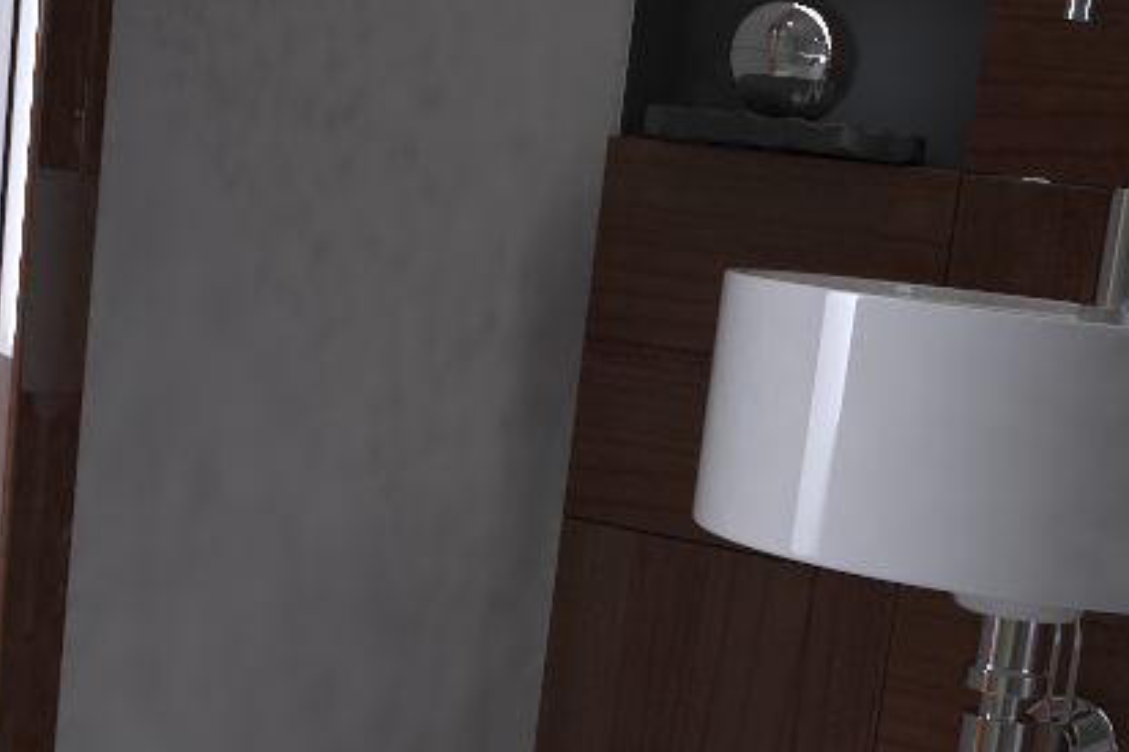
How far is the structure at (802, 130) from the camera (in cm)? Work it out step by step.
Endpoints: (644, 120), (924, 148)
Actual span ≈ 22.2 cm
Apparent span = √((924 − 644)² + (148 − 120)²) = 281 px
Focal length ≈ 2420 px
Distance = focal length × actual span ÷ apparent span = 2420 × 22.2 ÷ 281 = 191.2 cm
